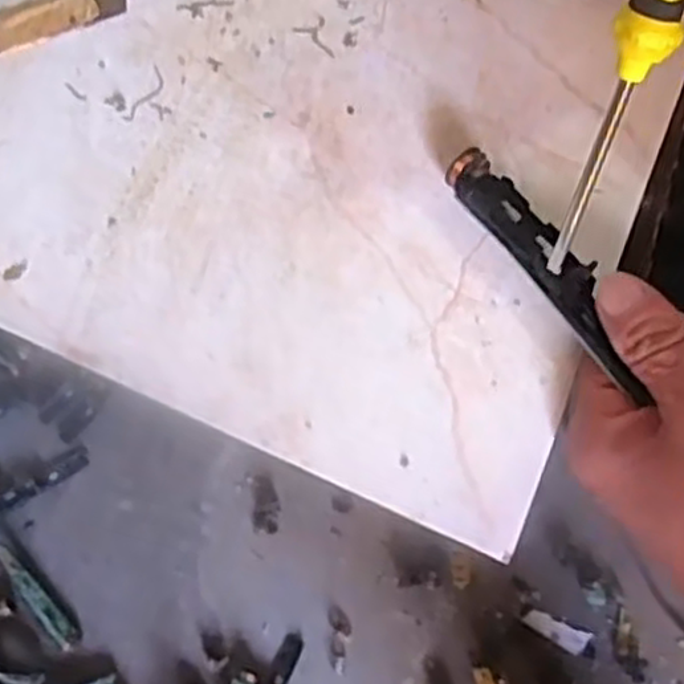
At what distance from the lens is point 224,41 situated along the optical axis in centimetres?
36.8

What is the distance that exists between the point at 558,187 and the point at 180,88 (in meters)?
0.160

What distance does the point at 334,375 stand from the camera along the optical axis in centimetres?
32.4

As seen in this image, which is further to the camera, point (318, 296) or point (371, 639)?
point (371, 639)

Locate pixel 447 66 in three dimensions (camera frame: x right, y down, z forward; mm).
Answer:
(43, -113, 356)

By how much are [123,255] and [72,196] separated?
1.38 inches

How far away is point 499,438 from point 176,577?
50.0 centimetres

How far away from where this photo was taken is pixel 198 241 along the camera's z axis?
34.3 cm

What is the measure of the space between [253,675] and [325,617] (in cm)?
6.7

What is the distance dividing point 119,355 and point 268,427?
62 millimetres

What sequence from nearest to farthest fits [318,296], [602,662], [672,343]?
1. [672,343]
2. [318,296]
3. [602,662]

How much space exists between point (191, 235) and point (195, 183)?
0.022 metres

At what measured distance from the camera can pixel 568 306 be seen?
30.9 centimetres

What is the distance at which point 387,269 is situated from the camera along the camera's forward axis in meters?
0.333

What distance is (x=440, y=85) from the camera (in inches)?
13.92

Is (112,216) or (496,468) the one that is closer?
(496,468)

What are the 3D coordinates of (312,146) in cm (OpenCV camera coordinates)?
(-1.2, -7.9, 35.0)

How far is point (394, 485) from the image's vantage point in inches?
12.30

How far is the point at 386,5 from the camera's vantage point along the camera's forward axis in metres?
0.367

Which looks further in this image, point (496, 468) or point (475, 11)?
point (475, 11)

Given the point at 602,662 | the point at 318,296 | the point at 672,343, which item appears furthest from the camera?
the point at 602,662

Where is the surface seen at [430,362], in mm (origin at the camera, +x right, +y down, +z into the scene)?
(31, 6, 322)

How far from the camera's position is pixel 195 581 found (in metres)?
0.748
